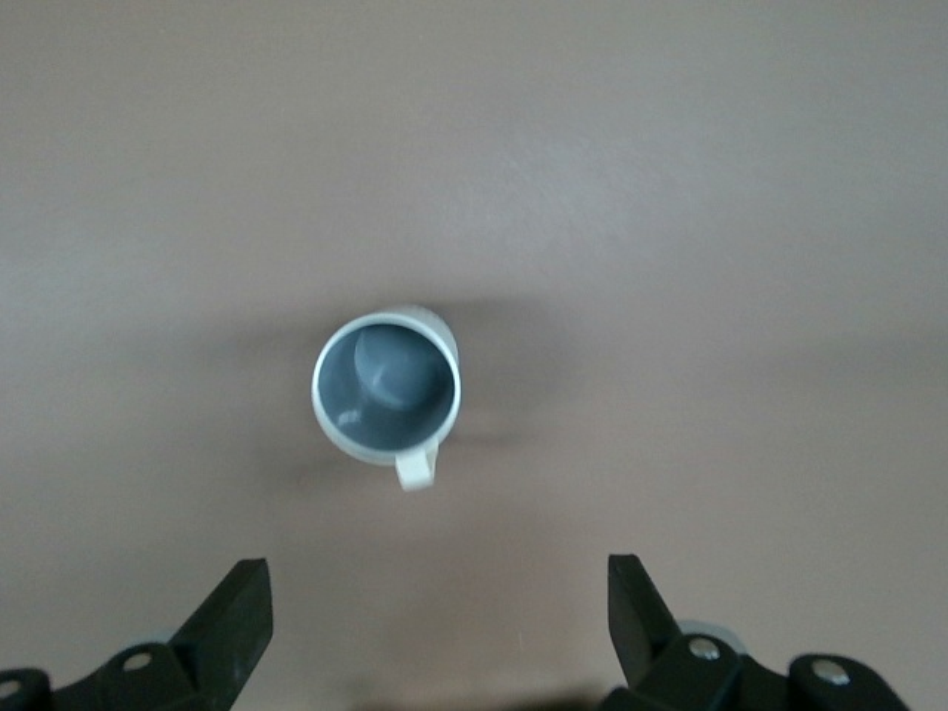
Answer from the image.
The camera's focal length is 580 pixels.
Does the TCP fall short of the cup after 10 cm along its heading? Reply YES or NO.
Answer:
YES
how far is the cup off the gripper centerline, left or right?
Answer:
left 5.0 cm
